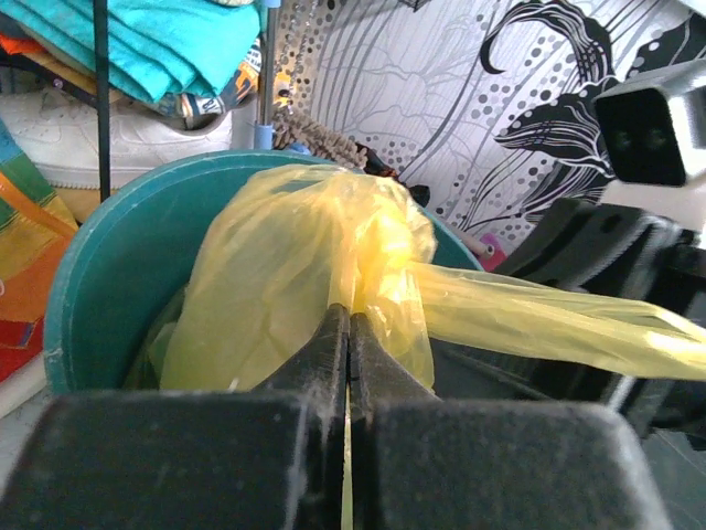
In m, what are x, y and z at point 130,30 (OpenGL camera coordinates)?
(-0.184, 0.199, -0.349)

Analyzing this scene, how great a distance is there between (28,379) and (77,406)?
0.432 m

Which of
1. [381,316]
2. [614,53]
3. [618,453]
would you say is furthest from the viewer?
[614,53]

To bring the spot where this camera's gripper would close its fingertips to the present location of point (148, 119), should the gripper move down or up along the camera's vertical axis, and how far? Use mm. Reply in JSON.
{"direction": "up", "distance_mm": 188}

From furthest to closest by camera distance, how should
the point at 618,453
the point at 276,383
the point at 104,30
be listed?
the point at 104,30 > the point at 276,383 > the point at 618,453

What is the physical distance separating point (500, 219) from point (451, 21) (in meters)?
0.361

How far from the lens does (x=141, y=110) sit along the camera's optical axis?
1.570ft

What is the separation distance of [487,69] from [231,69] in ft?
1.483

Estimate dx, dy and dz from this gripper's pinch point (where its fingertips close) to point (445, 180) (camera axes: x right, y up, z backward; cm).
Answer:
(18.0, 19.2, -67.8)

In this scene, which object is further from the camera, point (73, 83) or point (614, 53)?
point (614, 53)

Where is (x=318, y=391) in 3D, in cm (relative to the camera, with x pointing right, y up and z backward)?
(-0.6, -2.2, -7.9)

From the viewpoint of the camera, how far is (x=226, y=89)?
426 mm

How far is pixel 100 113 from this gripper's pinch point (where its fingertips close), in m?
0.339

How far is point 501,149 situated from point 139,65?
59.5cm

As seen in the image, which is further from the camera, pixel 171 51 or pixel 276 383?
pixel 171 51

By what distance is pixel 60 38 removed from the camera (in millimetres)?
335

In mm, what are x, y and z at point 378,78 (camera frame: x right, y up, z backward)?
(46, 343, -759)

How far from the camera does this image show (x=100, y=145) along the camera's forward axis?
388 millimetres

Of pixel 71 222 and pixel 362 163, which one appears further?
pixel 362 163

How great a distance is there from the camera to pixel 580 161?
0.712 metres

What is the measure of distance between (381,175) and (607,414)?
0.798 metres

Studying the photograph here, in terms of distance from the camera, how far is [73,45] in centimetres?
33.8

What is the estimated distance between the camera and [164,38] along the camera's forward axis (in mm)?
356

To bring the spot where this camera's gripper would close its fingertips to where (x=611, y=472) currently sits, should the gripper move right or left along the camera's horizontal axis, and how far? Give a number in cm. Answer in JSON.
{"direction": "right", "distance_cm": 2.1}

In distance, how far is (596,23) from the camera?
1.944 feet

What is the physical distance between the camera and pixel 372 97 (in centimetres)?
78.4

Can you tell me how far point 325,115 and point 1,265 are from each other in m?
0.604
